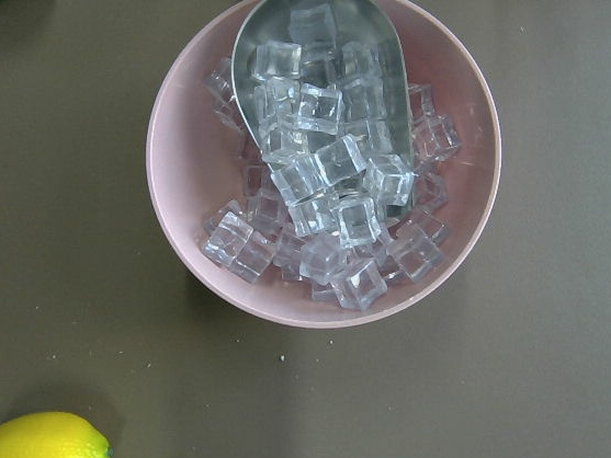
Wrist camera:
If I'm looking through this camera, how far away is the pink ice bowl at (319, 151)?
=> It's 29.2cm away.
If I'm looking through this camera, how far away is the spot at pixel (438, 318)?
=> It's 36.7cm away.
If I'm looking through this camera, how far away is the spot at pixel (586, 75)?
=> It's 37.9cm away.
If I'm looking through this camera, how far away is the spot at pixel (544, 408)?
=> It's 35.6cm away.
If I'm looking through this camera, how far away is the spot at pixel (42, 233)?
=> It's 39.3cm away.
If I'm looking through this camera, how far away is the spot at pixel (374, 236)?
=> It's 29.0cm away.
